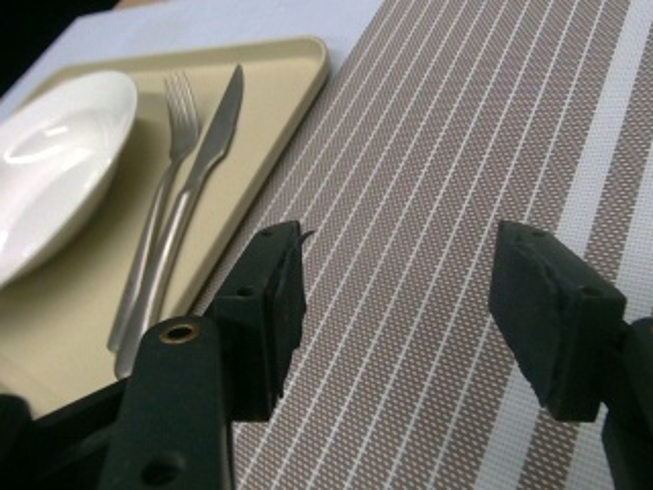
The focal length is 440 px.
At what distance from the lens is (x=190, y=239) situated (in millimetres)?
249

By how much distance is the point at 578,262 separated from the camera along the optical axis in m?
0.080

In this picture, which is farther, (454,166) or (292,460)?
(454,166)

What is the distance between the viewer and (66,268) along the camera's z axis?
288 mm

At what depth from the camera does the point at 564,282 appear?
0.075m

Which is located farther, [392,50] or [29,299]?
[29,299]

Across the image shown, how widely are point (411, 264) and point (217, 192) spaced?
13.3cm

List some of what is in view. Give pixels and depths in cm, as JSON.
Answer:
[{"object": "fork", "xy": [168, 174], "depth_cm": 28.9}, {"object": "mat", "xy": [562, 131], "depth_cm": 17.9}, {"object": "knife", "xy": [207, 154], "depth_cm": 28.1}, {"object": "plate", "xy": [23, 174], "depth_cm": 36.3}]

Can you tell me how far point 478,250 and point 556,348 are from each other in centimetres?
9.5

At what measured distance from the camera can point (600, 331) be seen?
7.0cm

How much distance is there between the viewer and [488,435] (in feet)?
0.436

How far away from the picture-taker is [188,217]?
257 mm

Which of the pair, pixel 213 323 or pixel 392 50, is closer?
pixel 213 323

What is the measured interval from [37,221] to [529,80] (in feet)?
1.115

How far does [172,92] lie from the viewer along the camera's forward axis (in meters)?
0.314

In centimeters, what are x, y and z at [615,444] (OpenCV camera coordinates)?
(4.6, 3.2, 6.6)

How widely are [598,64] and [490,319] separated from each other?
13.0 centimetres

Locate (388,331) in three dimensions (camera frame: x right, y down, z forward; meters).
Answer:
(0.024, 0.033, 0.167)
